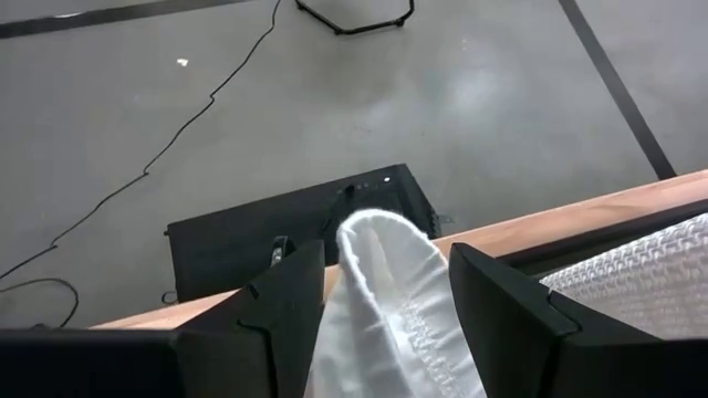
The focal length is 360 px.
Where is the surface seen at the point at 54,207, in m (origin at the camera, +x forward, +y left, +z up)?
(1.108, 0.945, -0.015)

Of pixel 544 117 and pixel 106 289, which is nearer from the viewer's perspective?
pixel 106 289

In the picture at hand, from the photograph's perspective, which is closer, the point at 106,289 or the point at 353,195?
the point at 353,195

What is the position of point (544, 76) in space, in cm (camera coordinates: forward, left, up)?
(143.0, -75.6, 50.6)

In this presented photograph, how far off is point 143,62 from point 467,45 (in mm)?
1261

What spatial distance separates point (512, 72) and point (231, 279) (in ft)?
4.420

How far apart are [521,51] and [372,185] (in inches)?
47.40

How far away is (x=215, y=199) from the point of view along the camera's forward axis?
1.150 metres

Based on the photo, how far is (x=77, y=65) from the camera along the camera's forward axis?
1.294 meters

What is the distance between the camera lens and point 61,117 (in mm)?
1217

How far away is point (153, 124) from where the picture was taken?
1229mm

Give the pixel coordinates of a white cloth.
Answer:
(387, 299)

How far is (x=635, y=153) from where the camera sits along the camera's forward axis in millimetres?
1318

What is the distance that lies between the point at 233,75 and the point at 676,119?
1712 mm

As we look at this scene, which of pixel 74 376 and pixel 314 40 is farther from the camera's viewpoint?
pixel 314 40

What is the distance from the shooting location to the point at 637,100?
4.643 feet

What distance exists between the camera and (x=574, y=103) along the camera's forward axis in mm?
1391

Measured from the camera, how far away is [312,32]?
1.435 metres
